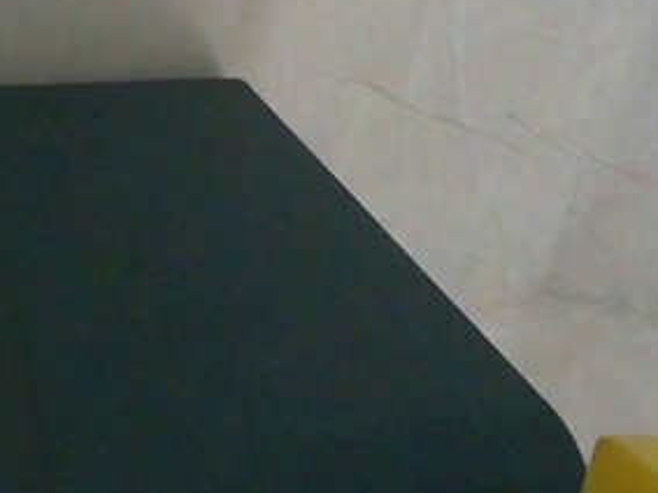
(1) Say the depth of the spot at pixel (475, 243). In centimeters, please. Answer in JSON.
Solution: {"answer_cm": 25.8}
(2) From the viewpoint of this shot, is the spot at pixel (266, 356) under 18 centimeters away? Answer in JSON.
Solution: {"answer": true}
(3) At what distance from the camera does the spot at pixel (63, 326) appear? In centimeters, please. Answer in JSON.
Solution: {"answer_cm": 11.1}
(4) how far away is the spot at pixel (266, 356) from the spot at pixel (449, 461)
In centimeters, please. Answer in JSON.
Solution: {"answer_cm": 2.4}
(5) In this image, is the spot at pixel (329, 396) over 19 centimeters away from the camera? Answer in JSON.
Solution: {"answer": false}
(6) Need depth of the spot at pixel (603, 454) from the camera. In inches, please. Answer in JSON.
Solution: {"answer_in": 3.9}
